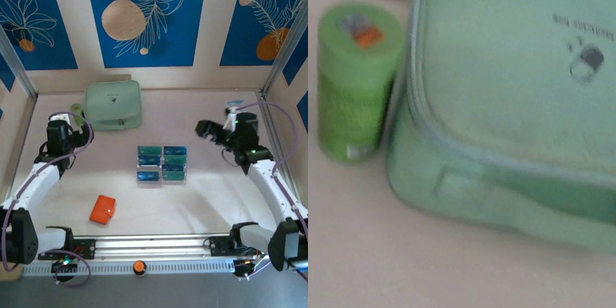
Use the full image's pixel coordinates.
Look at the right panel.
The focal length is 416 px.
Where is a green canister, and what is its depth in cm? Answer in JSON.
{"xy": [356, 79], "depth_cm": 23.7}
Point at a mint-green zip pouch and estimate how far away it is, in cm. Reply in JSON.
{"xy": [569, 84], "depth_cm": 27.5}
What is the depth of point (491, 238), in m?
0.30
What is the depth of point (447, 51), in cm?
26.5
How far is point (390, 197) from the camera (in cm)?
30.4
